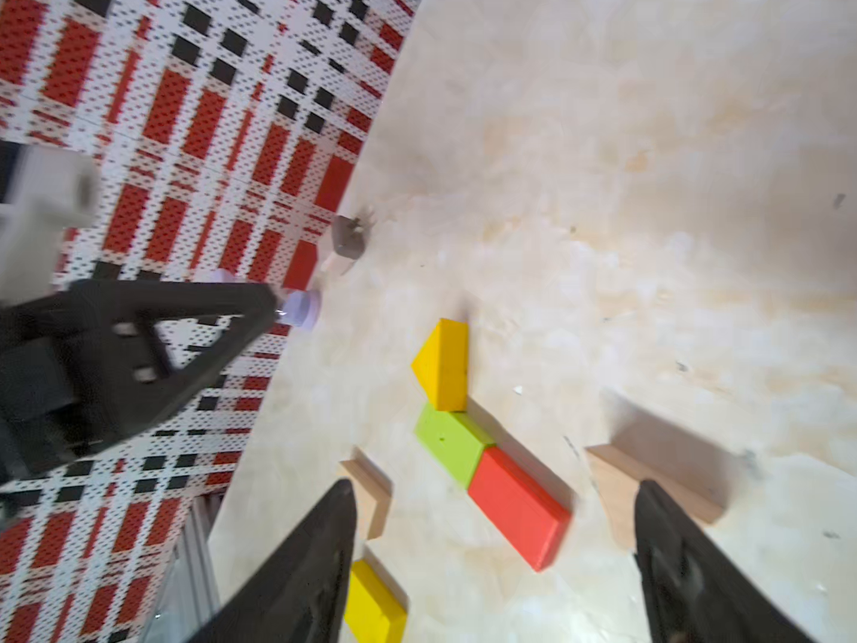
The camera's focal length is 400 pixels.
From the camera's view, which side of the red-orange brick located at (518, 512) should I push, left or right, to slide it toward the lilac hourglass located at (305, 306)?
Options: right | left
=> right
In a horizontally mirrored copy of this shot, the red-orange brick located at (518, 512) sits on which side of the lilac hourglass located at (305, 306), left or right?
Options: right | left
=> left
